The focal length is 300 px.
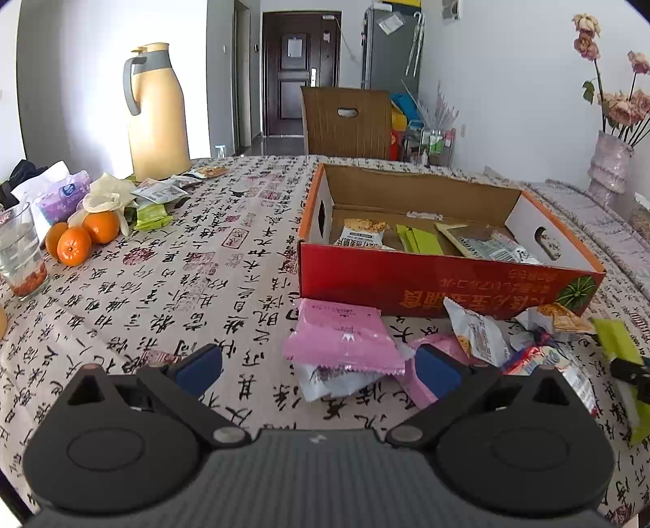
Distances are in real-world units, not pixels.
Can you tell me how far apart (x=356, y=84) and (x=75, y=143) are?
391.3 centimetres

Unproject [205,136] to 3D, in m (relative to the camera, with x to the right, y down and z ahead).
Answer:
(-1.044, -1.244, 2.462)

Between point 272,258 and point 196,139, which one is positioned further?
point 196,139

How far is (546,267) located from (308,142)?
1.065 m

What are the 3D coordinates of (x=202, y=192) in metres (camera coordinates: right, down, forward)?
(-0.210, -0.142, 0.503)

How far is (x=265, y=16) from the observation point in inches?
130.06

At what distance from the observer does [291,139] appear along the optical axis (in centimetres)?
410.7

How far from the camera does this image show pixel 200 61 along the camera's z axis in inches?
80.03

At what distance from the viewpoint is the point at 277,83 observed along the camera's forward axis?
3.968 meters

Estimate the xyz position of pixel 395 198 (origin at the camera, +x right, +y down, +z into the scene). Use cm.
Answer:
(11.3, -10.8, 42.9)

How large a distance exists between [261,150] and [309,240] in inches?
146.99

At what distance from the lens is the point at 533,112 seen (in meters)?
0.962

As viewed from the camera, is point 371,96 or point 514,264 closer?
point 514,264

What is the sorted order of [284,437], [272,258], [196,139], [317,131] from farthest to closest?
[196,139]
[317,131]
[272,258]
[284,437]

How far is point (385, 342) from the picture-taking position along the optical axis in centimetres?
19.0

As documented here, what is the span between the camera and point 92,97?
6.757 ft

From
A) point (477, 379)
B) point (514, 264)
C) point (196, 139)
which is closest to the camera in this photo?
point (477, 379)

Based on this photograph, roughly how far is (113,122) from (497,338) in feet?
11.162

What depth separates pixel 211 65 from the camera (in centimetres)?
220.5

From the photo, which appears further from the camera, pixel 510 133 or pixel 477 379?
pixel 510 133

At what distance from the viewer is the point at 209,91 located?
227.1 cm

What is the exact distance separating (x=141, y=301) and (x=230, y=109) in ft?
10.975

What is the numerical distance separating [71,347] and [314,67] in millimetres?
4827
